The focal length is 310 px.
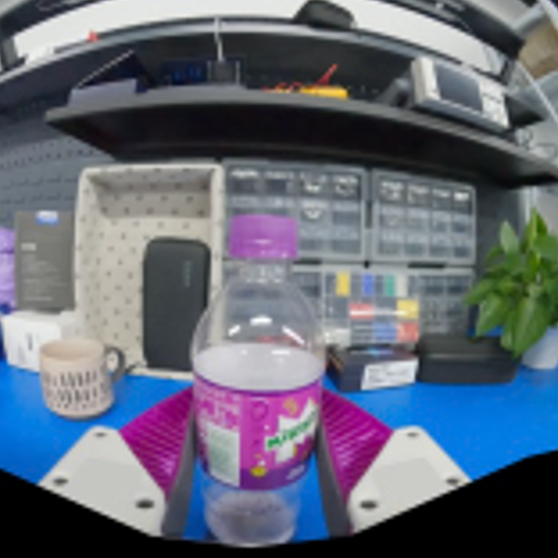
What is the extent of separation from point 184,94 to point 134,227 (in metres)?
0.25

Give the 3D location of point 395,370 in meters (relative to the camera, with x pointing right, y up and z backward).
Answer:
(0.190, -0.148, -0.470)

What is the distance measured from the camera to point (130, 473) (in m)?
0.07

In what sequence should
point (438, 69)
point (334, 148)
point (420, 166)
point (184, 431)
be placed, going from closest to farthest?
1. point (184, 431)
2. point (438, 69)
3. point (334, 148)
4. point (420, 166)

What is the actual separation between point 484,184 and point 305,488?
2.947 ft

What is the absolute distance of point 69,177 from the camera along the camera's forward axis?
66.6 centimetres

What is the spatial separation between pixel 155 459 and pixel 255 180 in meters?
0.53

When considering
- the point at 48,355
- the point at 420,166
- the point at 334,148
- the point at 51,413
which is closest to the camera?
the point at 51,413

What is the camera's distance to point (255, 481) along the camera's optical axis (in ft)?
0.39

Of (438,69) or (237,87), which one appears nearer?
(438,69)

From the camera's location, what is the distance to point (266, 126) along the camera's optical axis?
1.714 ft

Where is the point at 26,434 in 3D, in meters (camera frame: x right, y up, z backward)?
(-0.287, -0.190, -0.236)

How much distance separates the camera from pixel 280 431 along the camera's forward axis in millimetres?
117

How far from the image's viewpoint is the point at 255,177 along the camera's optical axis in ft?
1.81

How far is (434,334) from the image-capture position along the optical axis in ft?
1.81

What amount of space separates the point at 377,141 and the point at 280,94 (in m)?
0.24

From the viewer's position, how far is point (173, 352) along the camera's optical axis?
1.556 ft

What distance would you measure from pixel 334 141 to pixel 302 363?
0.58 meters

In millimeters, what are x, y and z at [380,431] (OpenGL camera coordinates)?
(43, -62, -113)

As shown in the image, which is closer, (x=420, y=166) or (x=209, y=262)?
(x=209, y=262)

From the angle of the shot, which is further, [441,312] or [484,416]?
[441,312]

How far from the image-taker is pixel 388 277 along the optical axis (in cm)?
54.7

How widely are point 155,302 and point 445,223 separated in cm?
58.1
